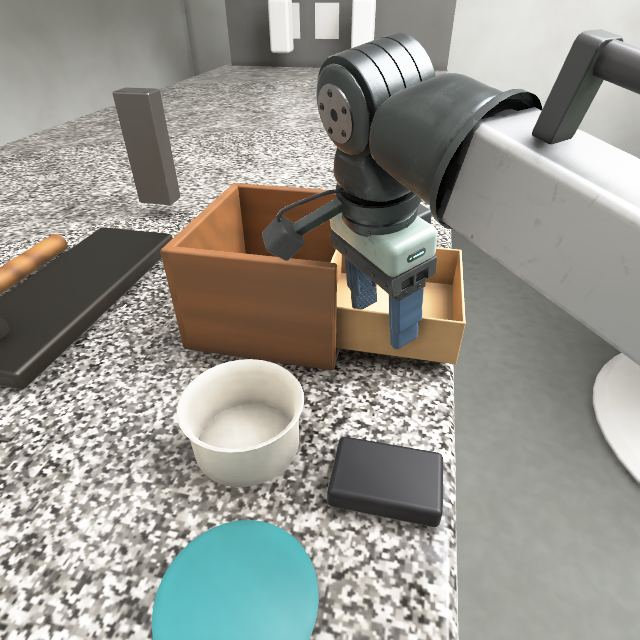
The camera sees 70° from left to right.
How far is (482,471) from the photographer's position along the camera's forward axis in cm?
146.6

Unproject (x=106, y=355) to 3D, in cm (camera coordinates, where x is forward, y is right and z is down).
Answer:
(52.5, -24.6, 4.1)

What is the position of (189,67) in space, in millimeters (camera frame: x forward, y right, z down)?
(3326, -952, -1842)

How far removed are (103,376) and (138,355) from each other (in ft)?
0.145

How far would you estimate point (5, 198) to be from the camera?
0.922 metres

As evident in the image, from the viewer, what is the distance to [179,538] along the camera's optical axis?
13.77 inches

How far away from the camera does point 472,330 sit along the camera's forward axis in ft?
6.779

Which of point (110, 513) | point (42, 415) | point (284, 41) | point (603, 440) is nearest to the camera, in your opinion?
point (110, 513)

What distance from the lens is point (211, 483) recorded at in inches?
15.29

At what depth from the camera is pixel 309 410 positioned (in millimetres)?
455

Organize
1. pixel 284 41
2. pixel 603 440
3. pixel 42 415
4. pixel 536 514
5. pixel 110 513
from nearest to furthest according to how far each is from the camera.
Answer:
pixel 110 513 → pixel 42 415 → pixel 536 514 → pixel 603 440 → pixel 284 41

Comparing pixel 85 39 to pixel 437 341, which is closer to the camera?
pixel 437 341

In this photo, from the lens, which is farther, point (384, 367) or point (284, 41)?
point (284, 41)

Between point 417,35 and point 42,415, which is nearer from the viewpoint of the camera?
point 42,415

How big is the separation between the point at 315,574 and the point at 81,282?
19.00 inches

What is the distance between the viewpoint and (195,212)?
858mm

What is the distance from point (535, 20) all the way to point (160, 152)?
2996 mm

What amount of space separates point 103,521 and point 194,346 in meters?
0.210

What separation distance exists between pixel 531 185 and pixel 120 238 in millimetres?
649

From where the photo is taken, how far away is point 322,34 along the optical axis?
2.296 metres

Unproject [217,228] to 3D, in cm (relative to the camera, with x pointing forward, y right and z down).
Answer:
(55.6, -12.5, -11.2)

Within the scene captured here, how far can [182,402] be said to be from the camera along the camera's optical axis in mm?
392

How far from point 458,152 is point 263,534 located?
0.295 m
